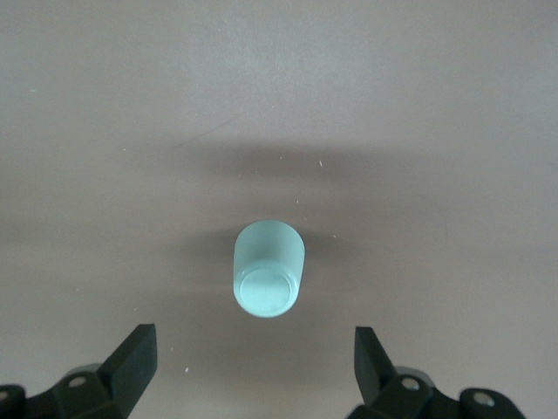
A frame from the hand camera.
| the blue cup at x=268, y=246 vertical misalignment, end effector frame | Up: 0.010 meters. |
| forward distance from fingertips along the gripper's pointing direction to the blue cup at x=268, y=246 | 0.150 meters. |
